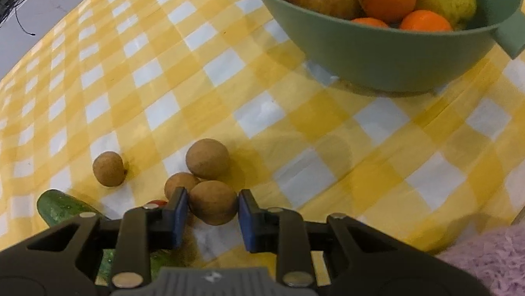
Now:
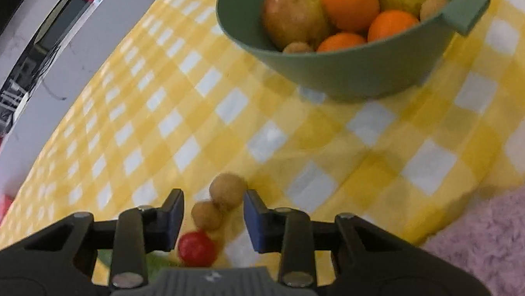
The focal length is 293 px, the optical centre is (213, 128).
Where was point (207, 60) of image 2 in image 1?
[202, 15]
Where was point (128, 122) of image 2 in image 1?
[99, 65]
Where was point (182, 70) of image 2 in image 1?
[171, 20]
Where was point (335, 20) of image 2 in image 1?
[366, 3]
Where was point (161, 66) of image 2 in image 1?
[147, 12]
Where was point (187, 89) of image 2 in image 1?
[173, 40]
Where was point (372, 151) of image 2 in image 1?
[378, 150]
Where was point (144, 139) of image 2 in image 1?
[114, 86]
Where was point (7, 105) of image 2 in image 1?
out of view
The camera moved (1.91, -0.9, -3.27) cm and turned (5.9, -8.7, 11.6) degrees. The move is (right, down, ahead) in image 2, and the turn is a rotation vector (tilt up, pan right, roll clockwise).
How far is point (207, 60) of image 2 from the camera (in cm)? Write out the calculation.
Same point in image 1: (202, 15)
Lens distortion: too large to triangulate
Estimated depth ≈ 32.6 cm
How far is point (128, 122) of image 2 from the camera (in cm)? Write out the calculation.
Same point in image 1: (99, 65)
Lens distortion: too large to triangulate
Estimated depth ≈ 36.9 cm
